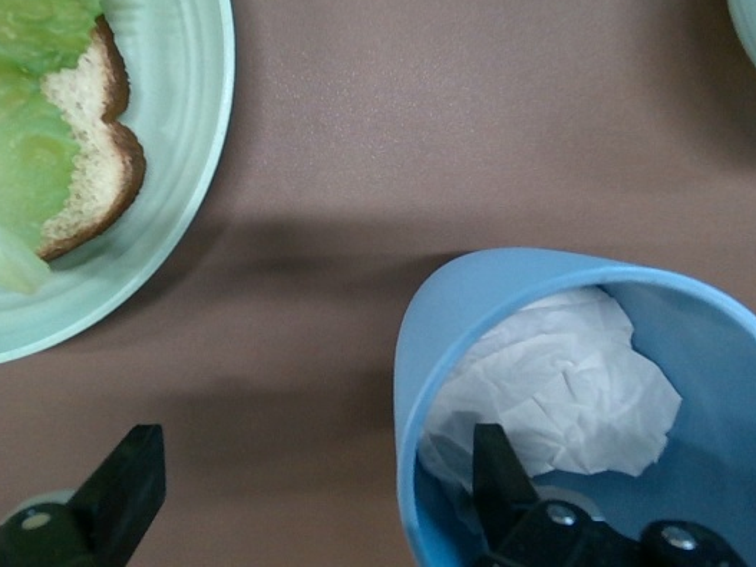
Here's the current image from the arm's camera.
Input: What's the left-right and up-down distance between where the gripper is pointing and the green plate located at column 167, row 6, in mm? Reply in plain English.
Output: 52mm left and 134mm up should do it.
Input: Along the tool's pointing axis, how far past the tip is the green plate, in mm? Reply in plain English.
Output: About 31mm, forward only.
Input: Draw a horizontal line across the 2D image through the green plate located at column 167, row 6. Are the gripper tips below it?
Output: Yes.
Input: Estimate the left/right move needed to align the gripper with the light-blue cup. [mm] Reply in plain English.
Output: For the light-blue cup: 93mm right.
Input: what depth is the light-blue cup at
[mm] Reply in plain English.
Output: I'd estimate 121mm.
